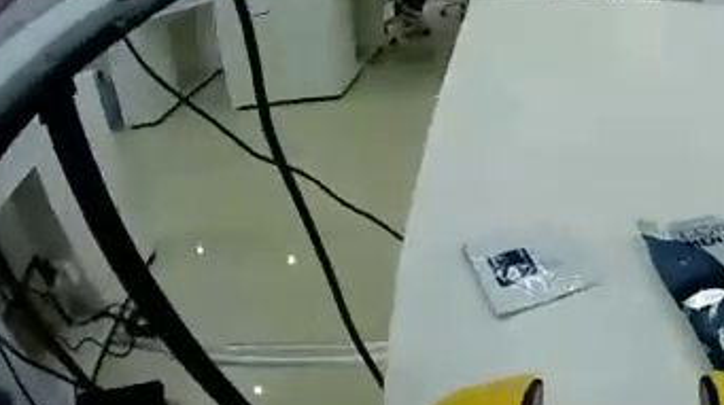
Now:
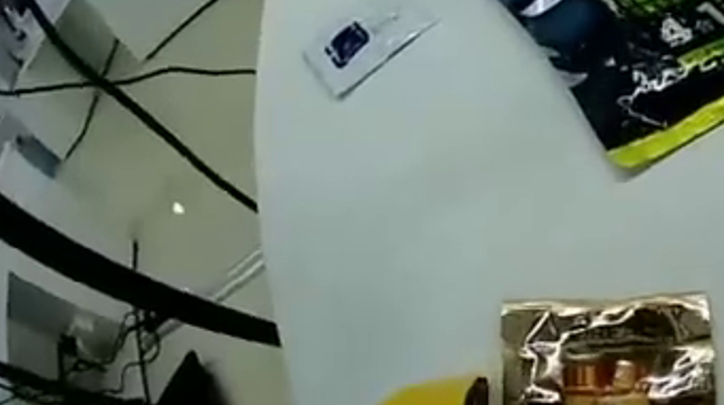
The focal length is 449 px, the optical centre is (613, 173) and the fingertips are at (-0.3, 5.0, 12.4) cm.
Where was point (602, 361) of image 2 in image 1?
out of view
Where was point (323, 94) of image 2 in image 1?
[483, 305]
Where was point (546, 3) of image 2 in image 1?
[705, 299]
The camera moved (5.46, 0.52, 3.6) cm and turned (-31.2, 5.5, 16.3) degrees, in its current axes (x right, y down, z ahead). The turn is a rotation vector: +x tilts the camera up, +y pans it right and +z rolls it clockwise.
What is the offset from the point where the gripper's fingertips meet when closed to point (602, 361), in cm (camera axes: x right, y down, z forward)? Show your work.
In image 1: out of view, so can't triangulate
Depth by eye ~ 12.0 cm
Right of the camera ~ -0.3 cm
Down from the camera ~ 5.3 cm
Offset = (right, down, depth) - fingertips = (-0.3, 5.3, 12.0) - (-0.3, 5.0, 12.4) = (0.0, 0.3, -0.4) cm
Between the fingers? yes
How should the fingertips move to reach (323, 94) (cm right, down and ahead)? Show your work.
In image 1: (483, 305)
Lens distortion: too large to triangulate
Depth by eye ~ 17.7 cm
Right of the camera ~ -13.6 cm
Down from the camera ~ -3.7 cm
Offset = (right, down, depth) - fingertips = (-13.6, -3.7, 17.7) - (-0.3, 5.0, 12.4) = (-13.3, -8.7, 5.3) cm
Between the fingers? no
